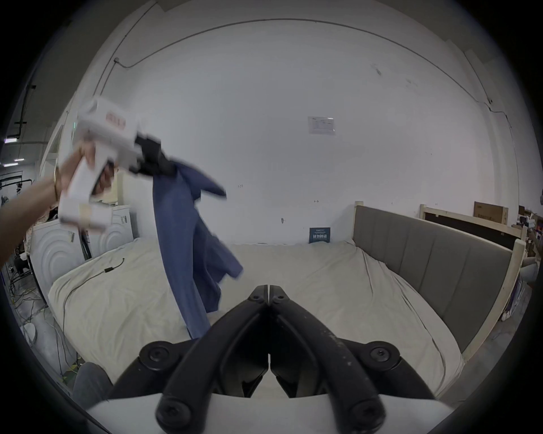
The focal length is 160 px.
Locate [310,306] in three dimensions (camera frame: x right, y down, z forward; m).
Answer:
(0.137, 0.318, 0.504)

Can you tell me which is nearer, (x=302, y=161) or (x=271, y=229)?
(x=302, y=161)

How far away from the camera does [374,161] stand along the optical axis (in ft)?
3.77

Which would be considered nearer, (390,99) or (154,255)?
(154,255)

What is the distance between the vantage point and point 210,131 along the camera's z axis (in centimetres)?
120.0

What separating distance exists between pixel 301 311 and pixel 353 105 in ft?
5.30

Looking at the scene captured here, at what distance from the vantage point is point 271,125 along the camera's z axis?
1165 mm

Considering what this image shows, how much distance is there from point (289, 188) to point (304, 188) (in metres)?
0.12

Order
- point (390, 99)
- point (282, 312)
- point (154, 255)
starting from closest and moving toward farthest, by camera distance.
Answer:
point (282, 312) < point (154, 255) < point (390, 99)

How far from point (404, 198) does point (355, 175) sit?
0.58 metres

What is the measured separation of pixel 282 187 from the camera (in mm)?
1242

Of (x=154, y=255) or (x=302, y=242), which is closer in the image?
(x=154, y=255)

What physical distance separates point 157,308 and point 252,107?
4.837 feet

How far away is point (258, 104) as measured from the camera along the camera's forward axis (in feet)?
3.73

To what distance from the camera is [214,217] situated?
1313 mm

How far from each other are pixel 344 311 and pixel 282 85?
1.61 meters

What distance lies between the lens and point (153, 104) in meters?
1.17

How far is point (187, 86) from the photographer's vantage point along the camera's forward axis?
1.12 metres

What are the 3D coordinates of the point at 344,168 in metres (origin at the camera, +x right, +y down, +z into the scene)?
(0.594, -0.399, 1.183)

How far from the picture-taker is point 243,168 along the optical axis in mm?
1238

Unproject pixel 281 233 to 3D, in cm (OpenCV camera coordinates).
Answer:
(8.1, 13.0, 129.7)

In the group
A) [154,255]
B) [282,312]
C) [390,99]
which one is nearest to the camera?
[282,312]

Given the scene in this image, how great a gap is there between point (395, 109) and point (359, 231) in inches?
51.61
